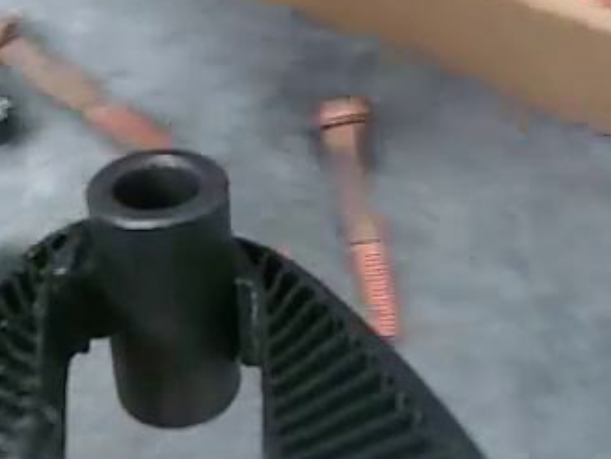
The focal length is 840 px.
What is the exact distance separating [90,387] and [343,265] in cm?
8.4

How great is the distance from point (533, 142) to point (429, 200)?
37 millimetres

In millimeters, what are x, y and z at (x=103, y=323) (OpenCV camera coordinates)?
(-30, 14, 125)

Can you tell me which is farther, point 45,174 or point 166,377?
point 45,174

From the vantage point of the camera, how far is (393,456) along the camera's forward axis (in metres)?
0.095

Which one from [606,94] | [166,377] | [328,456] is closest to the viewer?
[328,456]

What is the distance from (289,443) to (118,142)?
0.183 meters

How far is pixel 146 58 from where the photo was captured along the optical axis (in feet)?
0.875

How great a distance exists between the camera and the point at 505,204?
0.263 m

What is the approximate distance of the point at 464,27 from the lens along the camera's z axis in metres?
0.229

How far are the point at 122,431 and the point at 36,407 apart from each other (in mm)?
164

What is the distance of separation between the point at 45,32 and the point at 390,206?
0.410ft

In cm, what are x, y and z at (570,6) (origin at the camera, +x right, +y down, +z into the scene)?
(6.2, -5.3, 20.3)

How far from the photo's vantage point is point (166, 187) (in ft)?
0.413

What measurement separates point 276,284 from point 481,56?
0.474 feet

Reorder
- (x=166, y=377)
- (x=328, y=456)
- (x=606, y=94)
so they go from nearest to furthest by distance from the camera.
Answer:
1. (x=328, y=456)
2. (x=166, y=377)
3. (x=606, y=94)

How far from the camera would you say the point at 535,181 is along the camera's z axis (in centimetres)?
26.4

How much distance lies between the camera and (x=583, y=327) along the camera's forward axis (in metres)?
0.259

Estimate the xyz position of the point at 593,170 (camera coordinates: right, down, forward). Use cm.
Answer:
(8.6, -1.8, 26.5)

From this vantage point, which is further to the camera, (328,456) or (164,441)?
(164,441)

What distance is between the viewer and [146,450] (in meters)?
0.252

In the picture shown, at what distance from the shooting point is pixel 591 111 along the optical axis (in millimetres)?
252

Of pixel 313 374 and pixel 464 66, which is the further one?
pixel 464 66
